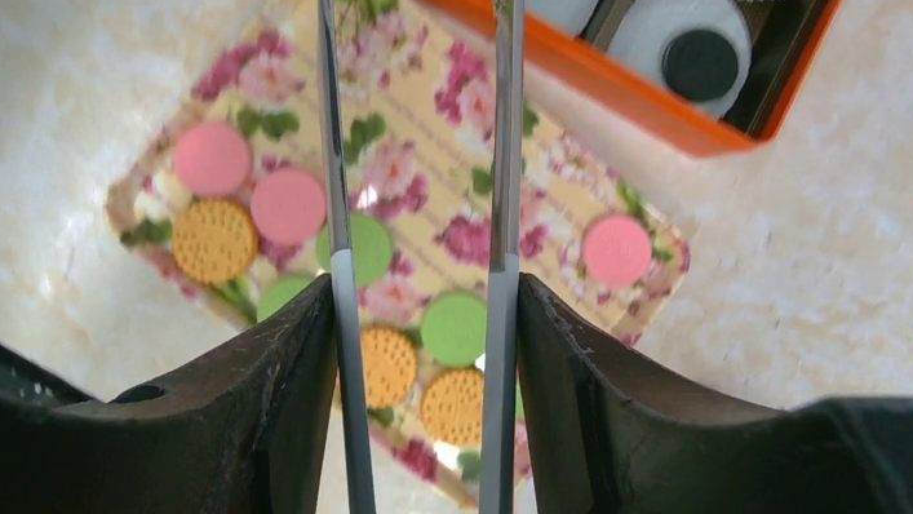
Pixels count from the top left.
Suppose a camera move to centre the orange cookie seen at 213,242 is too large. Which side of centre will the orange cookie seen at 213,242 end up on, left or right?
right
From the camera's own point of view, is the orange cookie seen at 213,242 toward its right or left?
left
